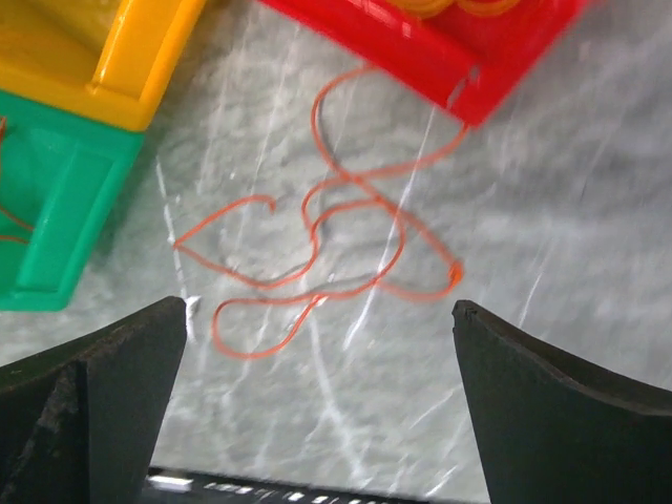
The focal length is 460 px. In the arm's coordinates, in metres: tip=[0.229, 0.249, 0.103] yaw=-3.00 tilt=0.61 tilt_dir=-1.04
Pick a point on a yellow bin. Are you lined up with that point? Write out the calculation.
Yellow bin: pixel (80, 55)
Spot straight below the gripper: (371, 232)
Gap right in the picture: about -0.137 m
Gap up in the picture: about 0.086 m
Picture right, in the arm's axes = (cos(yaw), sin(yaw)) = (cos(-3.00), sin(-3.00)) = (-0.990, -0.141)
Picture up, in the arm's axes = (-sin(yaw), cos(yaw)) = (0.141, -0.990)
Move = gap right * picture right + gap up * picture up = -0.137 * (-0.990, -0.141) + 0.086 * (0.141, -0.990) = (0.148, -0.066) m
Goal = tip + move = (0.229, 0.249) + (0.148, -0.066) = (0.377, 0.183) m
Length of the move = sqrt(0.148^2 + (-0.066)^2) = 0.162 m
Lined up (within 0.02 m)? 0.162 >= 0.02, so no
